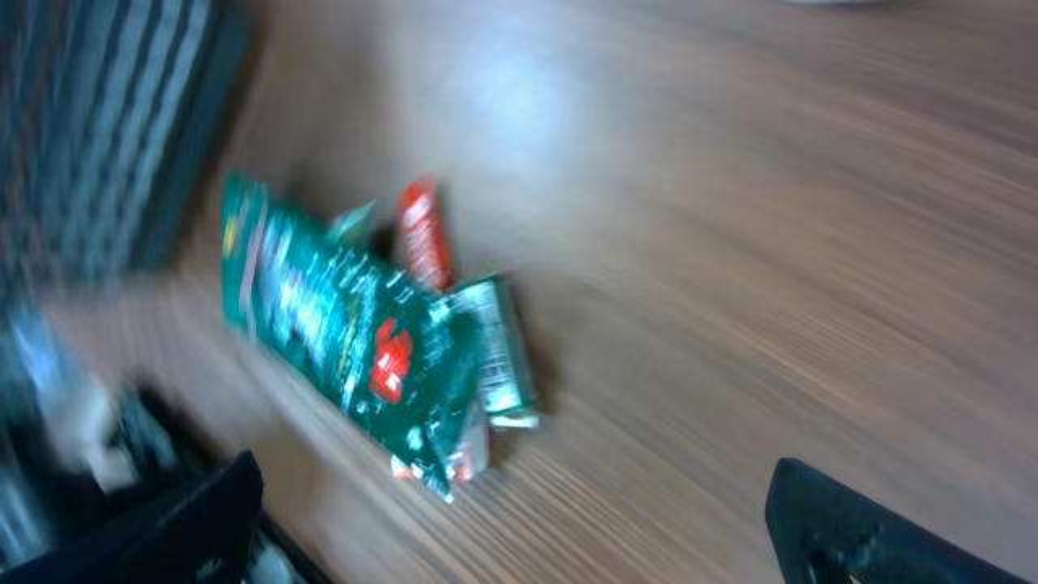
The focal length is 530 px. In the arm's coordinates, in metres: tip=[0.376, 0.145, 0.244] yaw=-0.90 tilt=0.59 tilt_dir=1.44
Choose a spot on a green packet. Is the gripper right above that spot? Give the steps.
Green packet: pixel (380, 339)
Going straight down, the gripper lands at: (690, 340)
Gap right in the image: about -0.213 m
Gap up in the image: about -0.007 m
Image right, in the arm's axes = (cos(yaw), sin(yaw)) = (cos(-0.90), sin(-0.90)) = (0.622, -0.783)
Image up, in the arm's axes = (-sin(yaw), cos(yaw)) = (0.783, 0.622)
Move = gap right * image right + gap up * image up = -0.213 * (0.622, -0.783) + (-0.007) * (0.783, 0.622) = (-0.138, 0.162) m
New position = tip + move = (0.376, 0.145) + (-0.138, 0.162) = (0.238, 0.307) m
Length of the move = sqrt((-0.138)^2 + 0.162^2) = 0.213 m
Lined up (within 0.02 m)? 0.213 >= 0.02, so no
